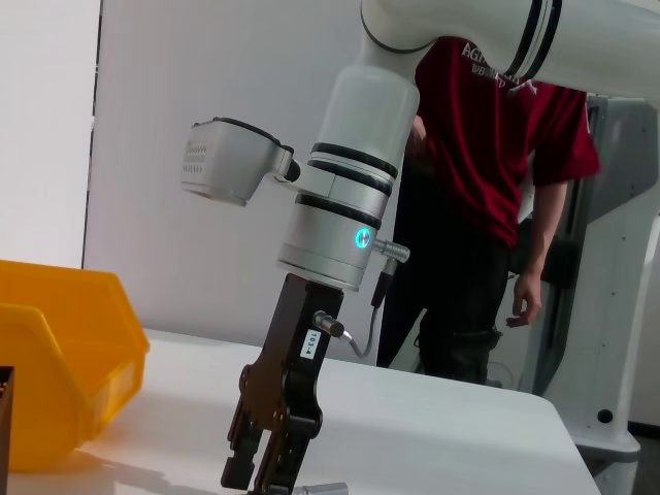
The depth gap between the spot at pixel (364, 169) and the farther spot at pixel (628, 465) is 1.499 meters.
The spot at pixel (627, 376) is at a depth of 1.875 meters.
The picture puts the spot at pixel (61, 335) at a depth of 0.531 meters.
The distance between the lens and the spot at pixel (264, 234) is 0.809 meters.
The scene depth at the spot at pixel (528, 371) is 2.080 meters.
